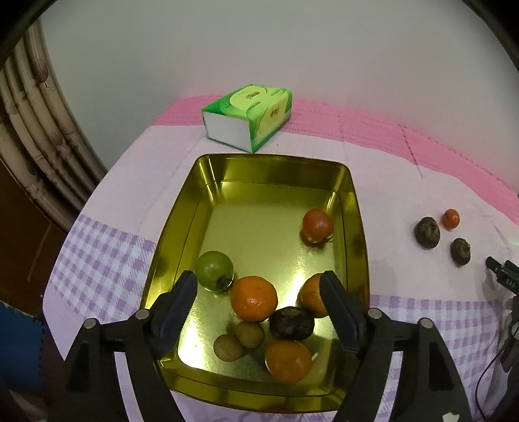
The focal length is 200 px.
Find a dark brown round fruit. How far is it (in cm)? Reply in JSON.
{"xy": [291, 323], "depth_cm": 13.8}
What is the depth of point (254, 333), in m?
0.14
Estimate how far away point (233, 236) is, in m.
0.21
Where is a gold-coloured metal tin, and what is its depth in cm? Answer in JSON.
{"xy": [240, 205], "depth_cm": 23.5}
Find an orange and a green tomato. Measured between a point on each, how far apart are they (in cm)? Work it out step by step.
Orange: at (253, 296), depth ≈ 14.8 cm
Green tomato: at (213, 267), depth ≈ 16.2 cm
Difference across the image ≈ 3.9 cm
Depth difference = 16.2 − 14.8 = 1.4 cm
Total distance = √(difference across the image² + depth difference²) = √(3.9² + 1.4²) = 4.1 cm
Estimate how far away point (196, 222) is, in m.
0.22
